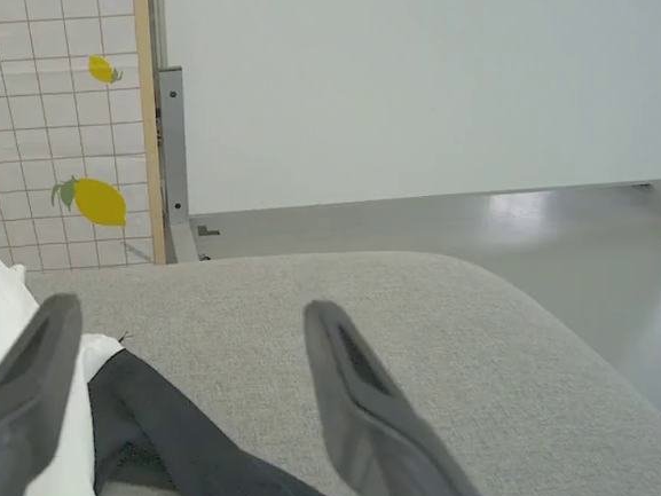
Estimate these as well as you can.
[request] How far back from the lens is pixel column 607, row 101?
A. 1.25 metres
B. 2.49 metres
[reply] A
[request] How far off is pixel column 274, row 233 from pixel column 151, row 133?
A. 0.28 metres
B. 0.18 metres
C. 0.68 metres
D. 0.44 metres
[reply] D
[request] Please report the distance between the lens and pixel column 636, row 136.
A. 0.61 metres
B. 1.31 metres
C. 2.79 metres
[reply] B
[request] Using depth, how far is pixel column 223, row 10 from pixel column 479, row 214?
A. 0.39 metres
B. 0.73 metres
[reply] B
[request] Depth reading at pixel column 174, row 12?
A. 0.46 metres
B. 1.81 metres
C. 0.91 metres
[reply] C
[request] Give an estimate of the distance between pixel column 636, row 136 and pixel column 174, row 12.
A. 1.50 metres
B. 0.95 metres
[reply] B
